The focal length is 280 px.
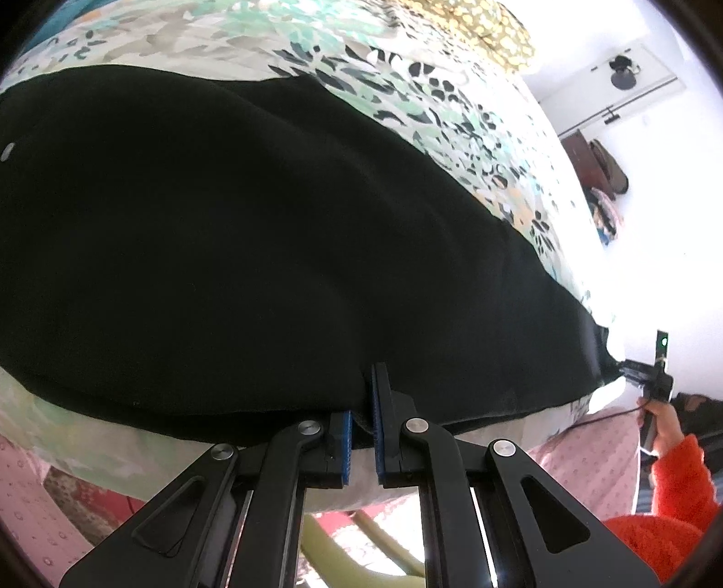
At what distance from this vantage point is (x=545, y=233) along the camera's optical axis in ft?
1.31

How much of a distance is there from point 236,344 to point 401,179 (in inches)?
6.19

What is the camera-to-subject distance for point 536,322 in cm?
26.1

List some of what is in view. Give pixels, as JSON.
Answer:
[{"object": "white wall", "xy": [660, 202]}]

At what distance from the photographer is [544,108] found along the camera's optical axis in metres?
2.05

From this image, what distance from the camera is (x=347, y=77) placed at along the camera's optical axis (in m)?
0.27

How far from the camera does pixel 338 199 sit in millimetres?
154

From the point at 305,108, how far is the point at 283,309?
0.483 ft

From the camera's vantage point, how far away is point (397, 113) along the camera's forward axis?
287 millimetres

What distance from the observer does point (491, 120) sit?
1.445ft

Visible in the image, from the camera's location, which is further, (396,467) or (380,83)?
(380,83)

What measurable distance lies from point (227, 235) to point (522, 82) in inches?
64.28

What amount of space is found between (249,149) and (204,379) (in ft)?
0.38

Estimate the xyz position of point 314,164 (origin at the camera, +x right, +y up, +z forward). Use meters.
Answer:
(-0.027, 0.074, 0.148)

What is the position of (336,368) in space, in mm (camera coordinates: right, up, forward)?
(-10, -31, 113)

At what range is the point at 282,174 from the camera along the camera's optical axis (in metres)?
0.14

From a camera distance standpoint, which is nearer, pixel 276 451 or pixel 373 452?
pixel 276 451

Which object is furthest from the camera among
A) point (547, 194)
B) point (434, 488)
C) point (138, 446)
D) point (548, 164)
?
point (548, 164)
